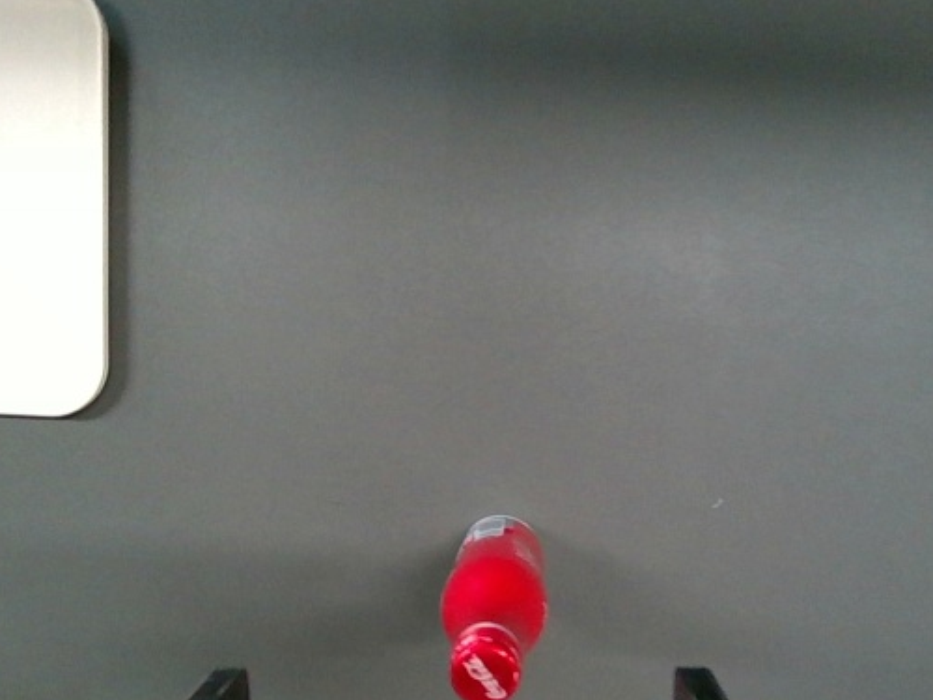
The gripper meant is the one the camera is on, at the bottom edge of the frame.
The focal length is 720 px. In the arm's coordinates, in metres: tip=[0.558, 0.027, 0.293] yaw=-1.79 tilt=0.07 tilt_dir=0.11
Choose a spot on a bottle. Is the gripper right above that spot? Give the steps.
Bottle: pixel (493, 600)
Spot straight below the gripper: (498, 488)
Error right in the image ≈ 0.001 m
Error up in the image ≈ -0.034 m
Image right, in the arm's axes = (cos(yaw), sin(yaw)) = (cos(-1.79), sin(-1.79)) = (-0.217, -0.976)
Image up, in the arm's axes = (-sin(yaw), cos(yaw)) = (0.976, -0.217)
Move = error right × image right + error up × image up = 0.001 × (-0.217, -0.976) + (-0.034) × (0.976, -0.217) = (-0.033, 0.006) m
Target = tip + move = (0.558, 0.027) + (-0.033, 0.006) = (0.525, 0.033) m
Length of the move = √((-0.033)² + 0.006²) = 0.034 m
Lined up (within 0.02 m)? 0.034 ≥ 0.02, so no
